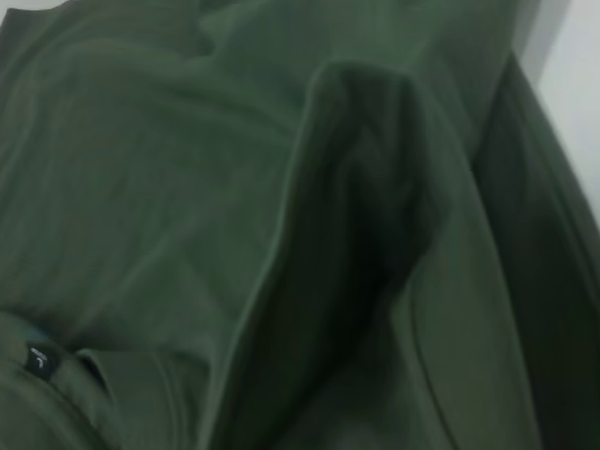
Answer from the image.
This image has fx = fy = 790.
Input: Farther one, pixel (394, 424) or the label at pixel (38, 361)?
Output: the label at pixel (38, 361)
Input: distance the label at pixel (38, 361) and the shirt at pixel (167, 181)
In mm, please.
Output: 112mm
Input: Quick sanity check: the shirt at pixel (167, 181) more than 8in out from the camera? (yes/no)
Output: yes
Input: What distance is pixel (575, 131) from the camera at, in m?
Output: 0.303m
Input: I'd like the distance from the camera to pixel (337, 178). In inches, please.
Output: 10.7in
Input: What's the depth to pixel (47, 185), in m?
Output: 0.476m
